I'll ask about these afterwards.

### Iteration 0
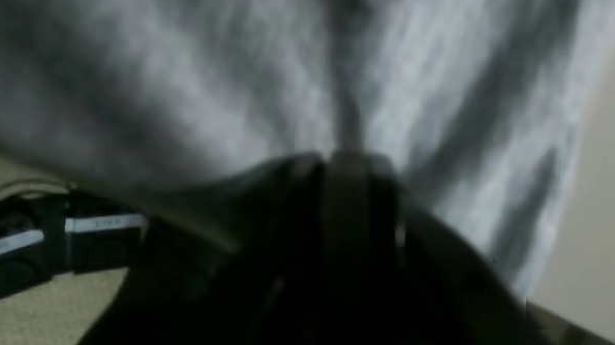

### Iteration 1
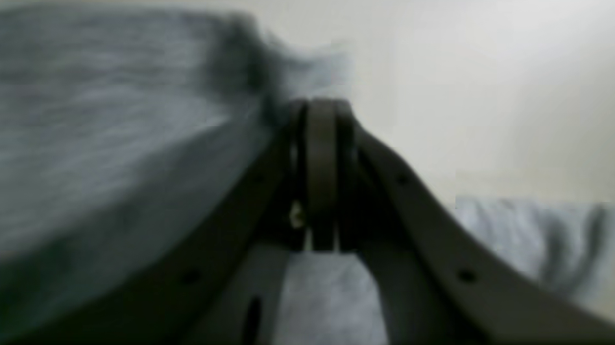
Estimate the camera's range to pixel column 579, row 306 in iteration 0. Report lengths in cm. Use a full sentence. The depth of pixel column 579, row 306 in iteration 0 is 24.1 centimetres.
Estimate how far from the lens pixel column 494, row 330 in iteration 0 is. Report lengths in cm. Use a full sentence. The depth of pixel column 494, row 330 in iteration 0 is 6.8 centimetres.
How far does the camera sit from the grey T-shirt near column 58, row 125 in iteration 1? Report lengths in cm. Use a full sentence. The estimated depth of the grey T-shirt near column 58, row 125 in iteration 1 from the camera is 11.7 centimetres.
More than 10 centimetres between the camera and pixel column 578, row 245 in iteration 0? yes
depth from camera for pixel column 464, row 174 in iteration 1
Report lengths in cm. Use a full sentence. From where the picture was taken, pixel column 464, row 174 in iteration 1 is about 14.7 centimetres away.
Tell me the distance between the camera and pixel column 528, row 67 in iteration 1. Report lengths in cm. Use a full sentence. Pixel column 528, row 67 in iteration 1 appears at a camera distance of 13.4 centimetres.
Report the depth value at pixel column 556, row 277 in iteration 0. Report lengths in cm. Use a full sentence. The distance between the camera and pixel column 556, row 277 in iteration 0 comes out to 21.4 centimetres.
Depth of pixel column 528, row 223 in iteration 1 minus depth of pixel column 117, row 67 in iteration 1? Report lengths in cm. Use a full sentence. Pixel column 528, row 223 in iteration 1 is farther from the camera than pixel column 117, row 67 in iteration 1 by 2.7 centimetres.
